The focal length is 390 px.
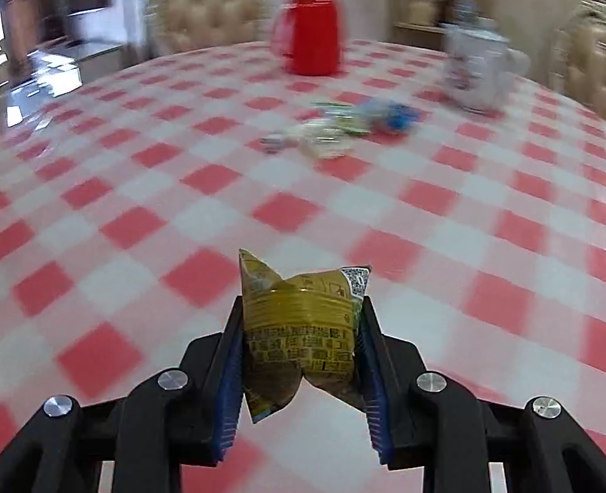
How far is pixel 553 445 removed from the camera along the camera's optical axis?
2.14 inches

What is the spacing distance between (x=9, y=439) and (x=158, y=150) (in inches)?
16.27

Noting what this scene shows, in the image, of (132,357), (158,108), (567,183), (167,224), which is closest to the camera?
(132,357)

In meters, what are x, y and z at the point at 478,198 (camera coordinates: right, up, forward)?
(0.201, 0.051, 0.405)

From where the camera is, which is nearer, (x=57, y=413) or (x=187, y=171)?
(x=57, y=413)

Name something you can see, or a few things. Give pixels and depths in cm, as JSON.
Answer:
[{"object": "teapot", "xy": [480, 70], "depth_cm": 54.9}, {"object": "yellow-green snack packet", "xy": [302, 330], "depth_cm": 10.0}]

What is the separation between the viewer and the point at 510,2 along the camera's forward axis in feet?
3.702

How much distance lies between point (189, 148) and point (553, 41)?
1.435 meters

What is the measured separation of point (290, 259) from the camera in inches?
13.16

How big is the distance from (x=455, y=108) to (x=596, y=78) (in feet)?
2.841

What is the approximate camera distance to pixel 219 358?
88 mm

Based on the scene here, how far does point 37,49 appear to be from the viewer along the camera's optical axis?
3.425 meters

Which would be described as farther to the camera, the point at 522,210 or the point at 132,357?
the point at 522,210

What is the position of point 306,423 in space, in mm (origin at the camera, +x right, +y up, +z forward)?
(2, -110, 221)

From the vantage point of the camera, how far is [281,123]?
56.2cm

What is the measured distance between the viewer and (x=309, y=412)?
0.227m

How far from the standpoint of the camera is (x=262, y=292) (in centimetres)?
10.7

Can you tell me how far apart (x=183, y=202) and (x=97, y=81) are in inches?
26.66
